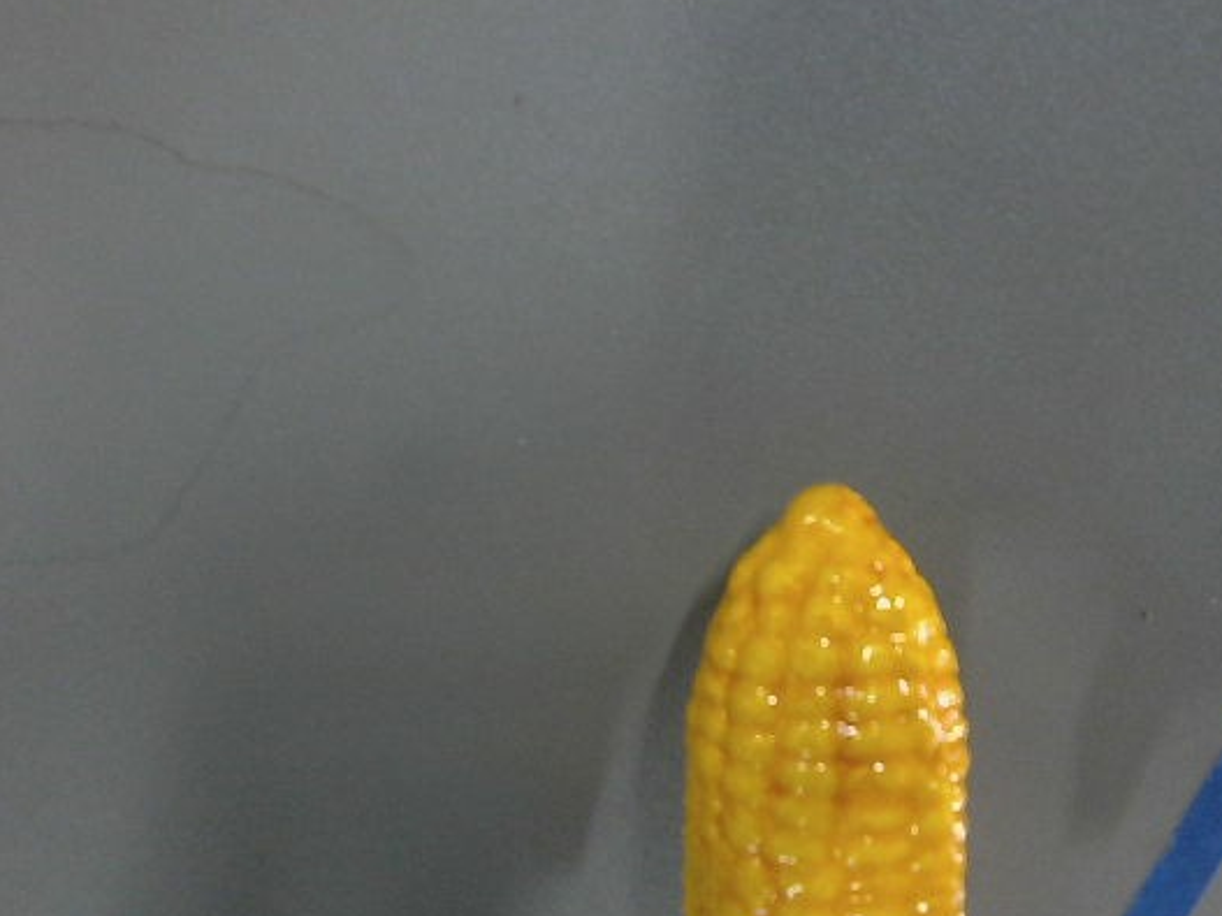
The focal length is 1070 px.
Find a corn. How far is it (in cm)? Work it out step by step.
Pixel: (826, 775)
Opposite edges: (687, 741), (965, 746)
Size in pixels = √((965 - 687)² + (746 - 741)²) = 278 px
Actual size ≈ 3.7 cm
Depth = focal length · actual size / size in pixels = 1070 · 3.7 / 278 = 14.2 cm
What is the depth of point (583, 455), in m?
0.161
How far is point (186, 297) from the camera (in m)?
0.155
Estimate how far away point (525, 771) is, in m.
0.171
